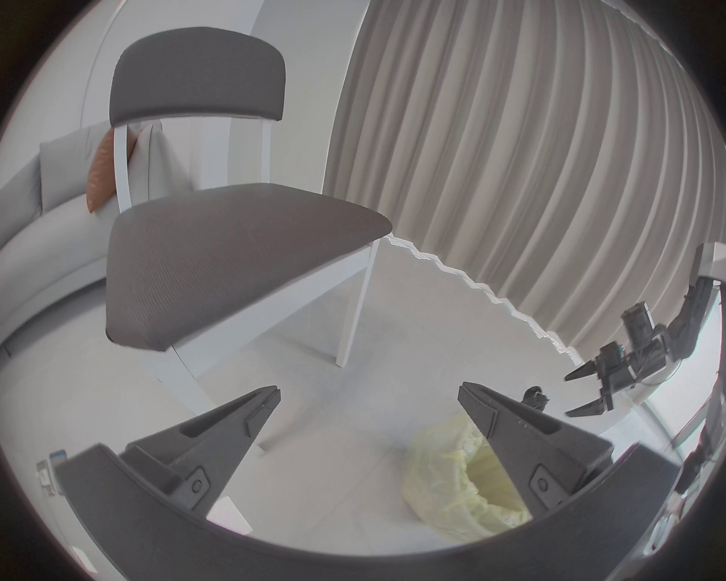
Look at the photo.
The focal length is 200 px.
[INFO] the surface at (381, 170) camera distance: 1459 mm
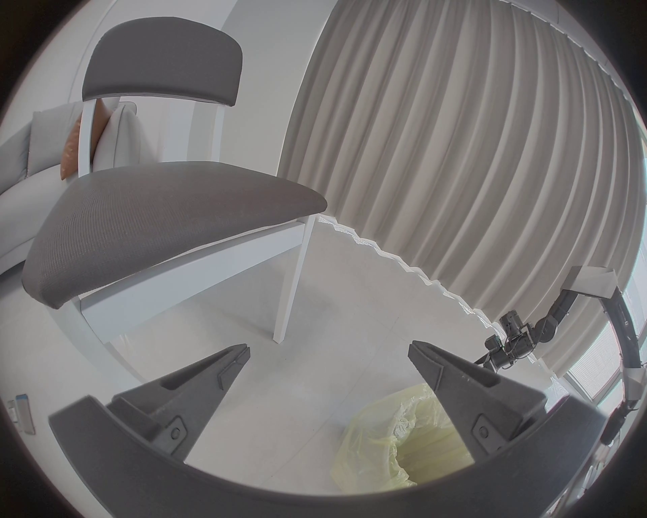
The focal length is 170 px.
[INFO] the surface at (339, 389) camera distance: 435 mm
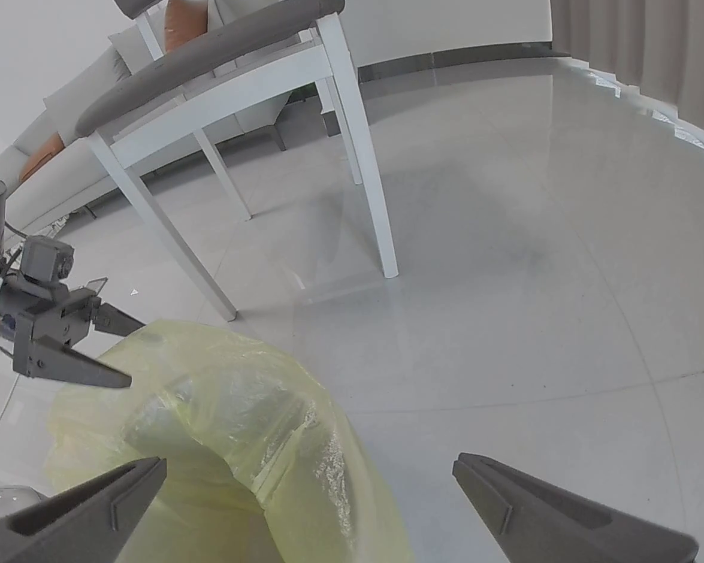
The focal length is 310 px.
[INFO] the surface at (240, 101) camera distance: 335 mm
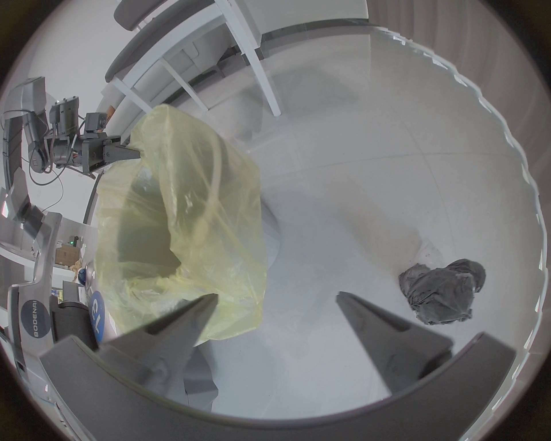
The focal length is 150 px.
[INFO] the surface at (329, 110) camera distance: 386 mm
